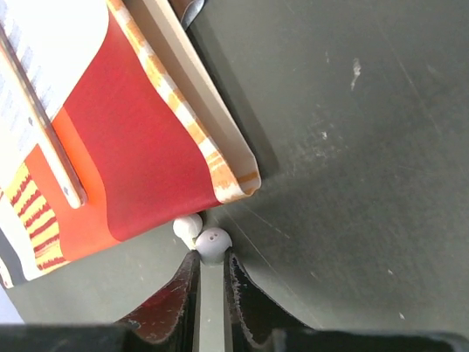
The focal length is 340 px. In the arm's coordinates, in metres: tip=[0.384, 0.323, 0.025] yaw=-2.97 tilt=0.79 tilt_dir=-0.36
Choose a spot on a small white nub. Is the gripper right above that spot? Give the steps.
Small white nub: at (187, 226)
Going straight down, the gripper lands at: (225, 250)
Offset right in the image ≈ -0.014 m
Offset up in the image ≈ 0.012 m
Image right, in the arm's axes = (cos(yaw), sin(yaw)) = (cos(-2.97), sin(-2.97)) = (-0.985, -0.171)
Image up, in the arm's axes = (-sin(yaw), cos(yaw)) = (0.171, -0.985)
Move = offset right * image right + offset up * image up = -0.014 * (-0.985, -0.171) + 0.012 * (0.171, -0.985) = (0.016, -0.009) m
New position = tip + move = (0.384, 0.323) + (0.016, -0.009) = (0.400, 0.314) m
Distance to move = sqrt(0.016^2 + (-0.009)^2) = 0.018 m
Lined up (within 0.02 m)? 0.018 < 0.02, so yes
